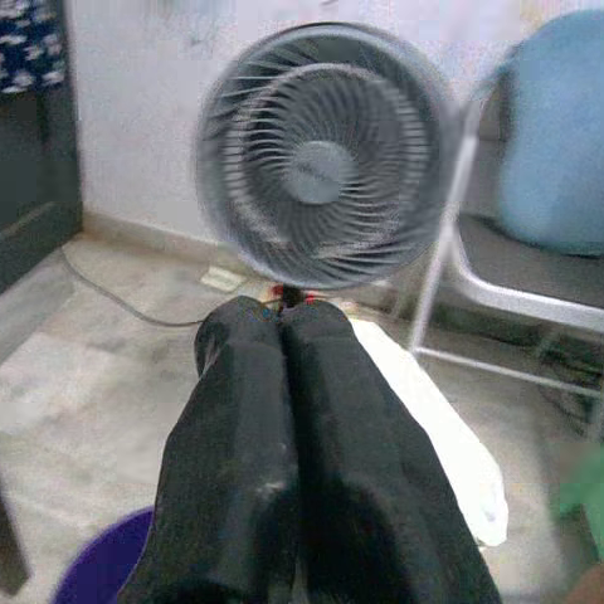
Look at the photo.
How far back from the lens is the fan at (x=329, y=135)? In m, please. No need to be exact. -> 0.49 meters.
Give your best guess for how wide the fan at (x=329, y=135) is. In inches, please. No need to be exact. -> 10 inches.
